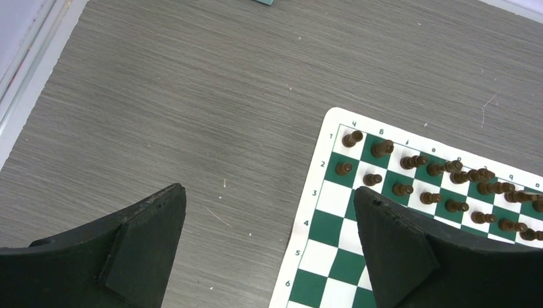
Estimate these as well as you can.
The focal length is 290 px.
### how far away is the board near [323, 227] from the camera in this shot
33.8 cm from the camera.

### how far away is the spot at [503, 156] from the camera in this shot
37.3 cm from the camera.

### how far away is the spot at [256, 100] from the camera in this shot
35.8 cm from the camera.

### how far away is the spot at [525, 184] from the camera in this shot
36.8 cm from the camera.

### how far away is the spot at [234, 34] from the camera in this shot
37.0 cm from the camera.

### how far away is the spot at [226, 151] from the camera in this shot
34.5 cm from the camera.

